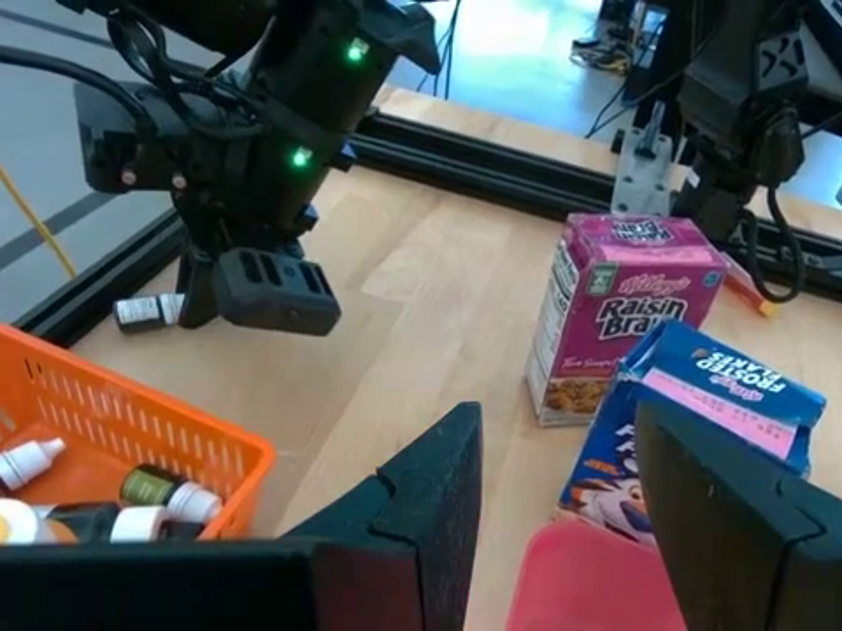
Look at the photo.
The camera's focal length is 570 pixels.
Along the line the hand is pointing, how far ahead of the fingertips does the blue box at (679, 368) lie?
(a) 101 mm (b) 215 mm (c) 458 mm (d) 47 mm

a

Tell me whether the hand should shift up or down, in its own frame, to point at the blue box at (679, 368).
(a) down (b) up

a

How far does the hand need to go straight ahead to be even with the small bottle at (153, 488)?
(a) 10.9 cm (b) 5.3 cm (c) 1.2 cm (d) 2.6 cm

a

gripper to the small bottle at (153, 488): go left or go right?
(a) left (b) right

a

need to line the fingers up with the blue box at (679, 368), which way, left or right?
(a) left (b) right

b

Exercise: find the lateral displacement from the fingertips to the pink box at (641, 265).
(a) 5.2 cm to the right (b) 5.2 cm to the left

a

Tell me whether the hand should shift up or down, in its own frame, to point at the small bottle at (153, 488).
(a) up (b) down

b

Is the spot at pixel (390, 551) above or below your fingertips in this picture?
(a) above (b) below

b

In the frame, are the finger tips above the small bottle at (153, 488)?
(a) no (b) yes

b

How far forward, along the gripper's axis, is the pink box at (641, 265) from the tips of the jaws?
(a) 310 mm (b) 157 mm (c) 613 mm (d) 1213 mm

b

